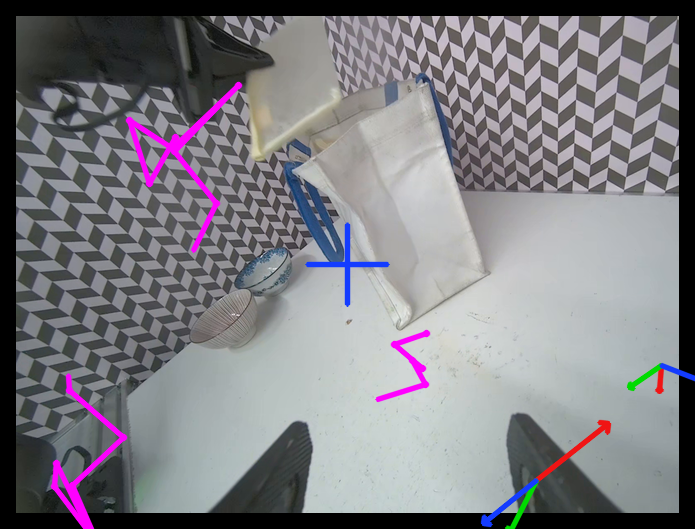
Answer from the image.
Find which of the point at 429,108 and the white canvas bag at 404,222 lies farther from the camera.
The white canvas bag at 404,222.
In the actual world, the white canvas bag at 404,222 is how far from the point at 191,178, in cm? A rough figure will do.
Approximately 49 cm.
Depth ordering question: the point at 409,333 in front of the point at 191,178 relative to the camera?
Yes.
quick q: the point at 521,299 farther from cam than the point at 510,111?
No.
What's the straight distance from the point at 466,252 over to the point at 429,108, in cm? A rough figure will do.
Approximately 17 cm.
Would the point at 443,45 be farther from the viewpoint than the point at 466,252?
Yes.
